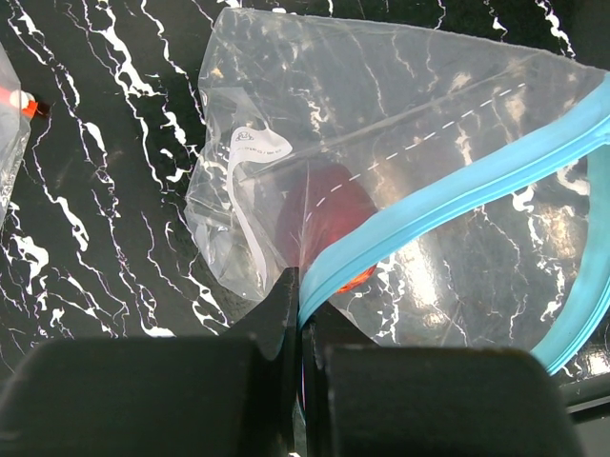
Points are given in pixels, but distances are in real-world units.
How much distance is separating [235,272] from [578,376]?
324 mm

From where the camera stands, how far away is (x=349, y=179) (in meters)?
0.30

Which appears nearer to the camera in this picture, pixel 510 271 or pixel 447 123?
pixel 447 123

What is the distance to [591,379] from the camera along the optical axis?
1.096 ft

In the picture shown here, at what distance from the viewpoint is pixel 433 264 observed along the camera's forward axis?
0.32 meters

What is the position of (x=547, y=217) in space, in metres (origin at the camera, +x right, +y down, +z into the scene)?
(0.201, -0.012, 0.307)

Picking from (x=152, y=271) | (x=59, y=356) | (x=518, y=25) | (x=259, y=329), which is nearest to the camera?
(x=59, y=356)

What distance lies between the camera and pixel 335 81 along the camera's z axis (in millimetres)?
295

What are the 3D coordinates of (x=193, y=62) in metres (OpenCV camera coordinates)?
(-0.092, -0.138, 0.301)

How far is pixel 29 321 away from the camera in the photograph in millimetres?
358

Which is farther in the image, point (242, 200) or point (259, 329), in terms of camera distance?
point (242, 200)

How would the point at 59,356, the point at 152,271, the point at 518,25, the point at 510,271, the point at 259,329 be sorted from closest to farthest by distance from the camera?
the point at 59,356 < the point at 259,329 < the point at 518,25 < the point at 510,271 < the point at 152,271

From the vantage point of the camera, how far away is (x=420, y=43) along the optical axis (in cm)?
28.7

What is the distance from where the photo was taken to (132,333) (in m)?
0.35

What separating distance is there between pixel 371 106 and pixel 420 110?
0.04 metres

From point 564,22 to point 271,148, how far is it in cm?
24.3

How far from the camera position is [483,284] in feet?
1.06

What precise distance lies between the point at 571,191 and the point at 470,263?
99mm

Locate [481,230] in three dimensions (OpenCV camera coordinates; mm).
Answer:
(148, -1, 313)

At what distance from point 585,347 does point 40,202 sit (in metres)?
0.51

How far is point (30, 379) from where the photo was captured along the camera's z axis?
34 mm

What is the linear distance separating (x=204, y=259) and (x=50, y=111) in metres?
0.18

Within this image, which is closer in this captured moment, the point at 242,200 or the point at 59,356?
the point at 59,356
